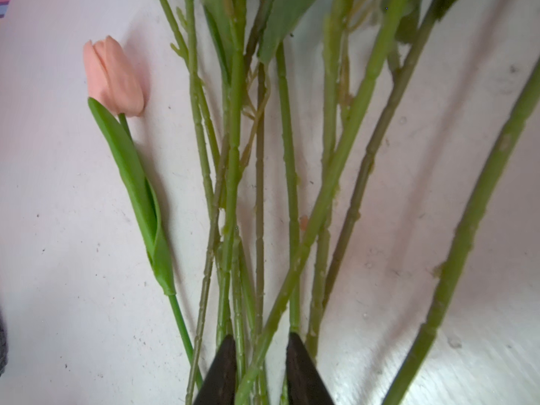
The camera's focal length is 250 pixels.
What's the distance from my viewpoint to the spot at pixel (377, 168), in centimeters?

11.7 centimeters.

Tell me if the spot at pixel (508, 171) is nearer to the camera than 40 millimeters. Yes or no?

No.

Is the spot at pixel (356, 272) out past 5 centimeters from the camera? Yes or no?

Yes.

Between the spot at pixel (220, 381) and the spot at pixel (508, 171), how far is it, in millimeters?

123 millimeters.

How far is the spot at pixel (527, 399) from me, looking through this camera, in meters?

0.098 meters.

